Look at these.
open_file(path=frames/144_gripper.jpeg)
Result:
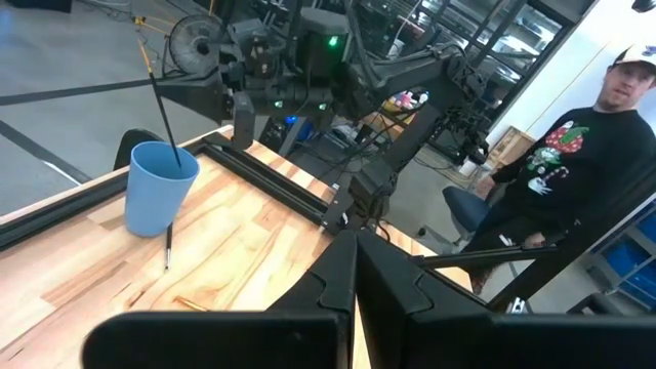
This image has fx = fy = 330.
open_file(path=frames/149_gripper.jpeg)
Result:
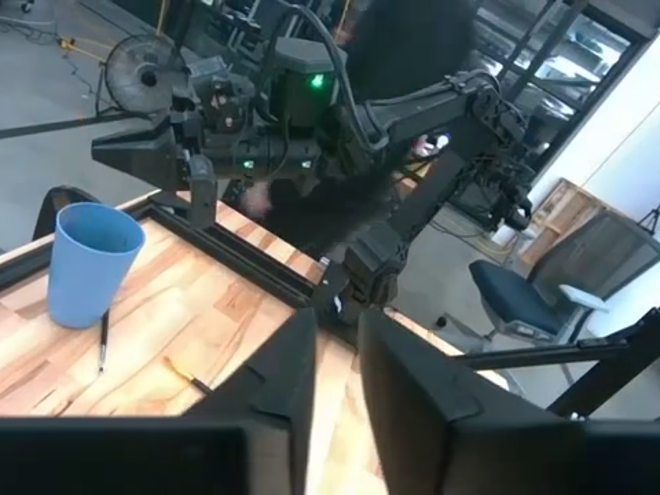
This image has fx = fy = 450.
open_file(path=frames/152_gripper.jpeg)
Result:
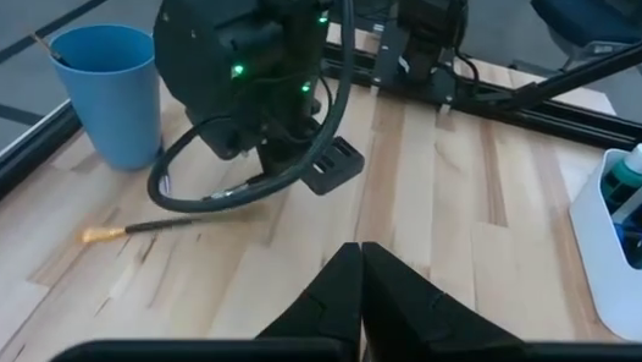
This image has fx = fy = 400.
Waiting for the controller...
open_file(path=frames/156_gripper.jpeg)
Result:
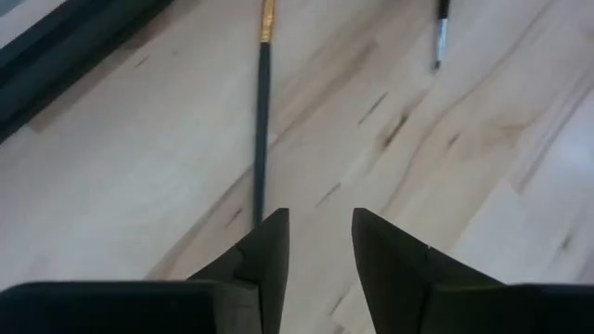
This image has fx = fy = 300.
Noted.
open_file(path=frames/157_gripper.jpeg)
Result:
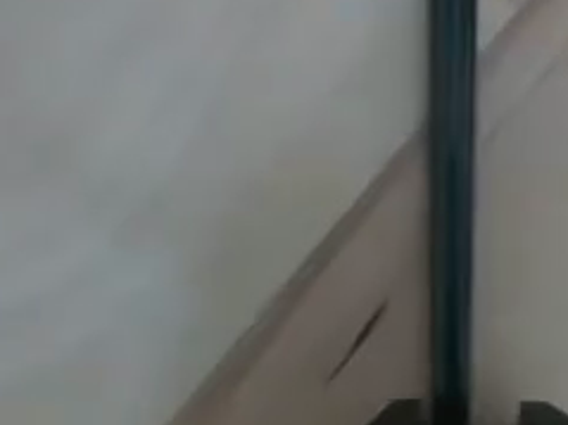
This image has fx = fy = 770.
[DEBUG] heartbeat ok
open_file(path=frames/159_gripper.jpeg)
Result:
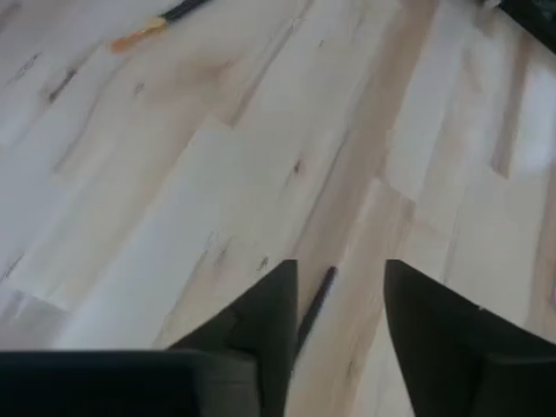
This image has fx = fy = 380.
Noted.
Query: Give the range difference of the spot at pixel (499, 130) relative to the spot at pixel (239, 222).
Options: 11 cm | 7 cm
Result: 11 cm
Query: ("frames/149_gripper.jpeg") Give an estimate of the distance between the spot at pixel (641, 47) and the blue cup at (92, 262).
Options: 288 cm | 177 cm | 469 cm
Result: 469 cm
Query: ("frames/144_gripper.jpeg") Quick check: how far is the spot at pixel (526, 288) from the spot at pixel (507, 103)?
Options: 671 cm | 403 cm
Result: 403 cm
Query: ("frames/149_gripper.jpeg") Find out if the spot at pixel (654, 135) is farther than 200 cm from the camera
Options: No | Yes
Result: Yes
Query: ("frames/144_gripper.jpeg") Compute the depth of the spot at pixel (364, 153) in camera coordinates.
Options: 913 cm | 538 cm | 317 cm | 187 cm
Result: 317 cm
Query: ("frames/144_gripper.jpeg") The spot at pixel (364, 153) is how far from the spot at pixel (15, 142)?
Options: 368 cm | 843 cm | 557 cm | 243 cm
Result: 243 cm
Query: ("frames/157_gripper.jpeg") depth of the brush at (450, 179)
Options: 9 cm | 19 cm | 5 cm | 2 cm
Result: 9 cm
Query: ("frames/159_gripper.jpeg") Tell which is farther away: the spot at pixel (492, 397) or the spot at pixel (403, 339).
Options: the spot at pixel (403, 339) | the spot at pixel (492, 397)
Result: the spot at pixel (403, 339)
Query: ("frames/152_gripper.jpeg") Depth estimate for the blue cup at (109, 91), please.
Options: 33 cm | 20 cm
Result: 33 cm
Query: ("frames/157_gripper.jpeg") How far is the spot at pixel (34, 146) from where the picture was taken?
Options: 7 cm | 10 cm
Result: 10 cm
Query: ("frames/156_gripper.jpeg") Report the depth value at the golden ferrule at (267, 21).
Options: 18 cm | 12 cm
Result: 18 cm
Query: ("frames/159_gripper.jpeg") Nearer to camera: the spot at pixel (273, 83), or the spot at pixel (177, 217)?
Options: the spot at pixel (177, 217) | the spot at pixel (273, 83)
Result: the spot at pixel (177, 217)
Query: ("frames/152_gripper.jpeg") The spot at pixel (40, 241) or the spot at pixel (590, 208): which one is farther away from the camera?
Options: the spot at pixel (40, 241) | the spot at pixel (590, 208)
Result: the spot at pixel (590, 208)
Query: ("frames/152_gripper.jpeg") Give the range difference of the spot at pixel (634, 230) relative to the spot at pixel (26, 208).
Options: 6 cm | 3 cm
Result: 6 cm
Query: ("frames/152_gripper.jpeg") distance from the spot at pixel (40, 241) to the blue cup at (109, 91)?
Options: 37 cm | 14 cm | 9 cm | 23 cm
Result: 14 cm
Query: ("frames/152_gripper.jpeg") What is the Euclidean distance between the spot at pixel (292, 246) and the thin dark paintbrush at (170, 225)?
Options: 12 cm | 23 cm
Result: 12 cm
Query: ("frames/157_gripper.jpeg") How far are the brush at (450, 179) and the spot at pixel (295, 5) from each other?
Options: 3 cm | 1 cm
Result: 3 cm
